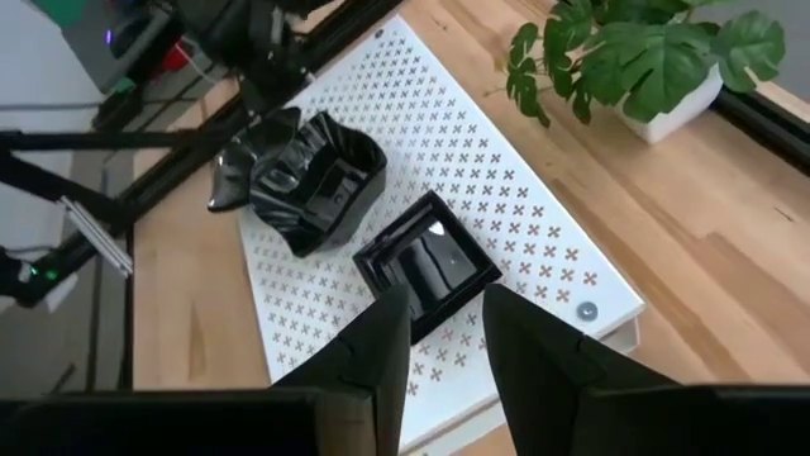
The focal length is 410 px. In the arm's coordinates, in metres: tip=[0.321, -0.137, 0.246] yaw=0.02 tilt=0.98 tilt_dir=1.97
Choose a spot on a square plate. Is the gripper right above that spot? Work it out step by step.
Square plate: pixel (424, 264)
Where the gripper would land: (591, 403)
Gap right in the image: about -0.055 m
Gap up in the image: about 0.060 m
Image right, in the arm's axes = (cos(yaw), sin(yaw)) = (cos(0.02), sin(0.02)) = (1.000, 0.020)
Image up, in the arm's axes = (-sin(yaw), cos(yaw)) = (-0.020, 1.000)
Move = gap right * image right + gap up * image up = -0.055 * (1.000, 0.020) + 0.060 * (-0.020, 1.000) = (-0.056, 0.059) m
New position = tip + move = (0.321, -0.137) + (-0.056, 0.059) = (0.265, -0.078) m
Length of the move = sqrt((-0.056)^2 + 0.059^2) = 0.081 m
Lined up (within 0.02 m)? 0.081 >= 0.02, so no
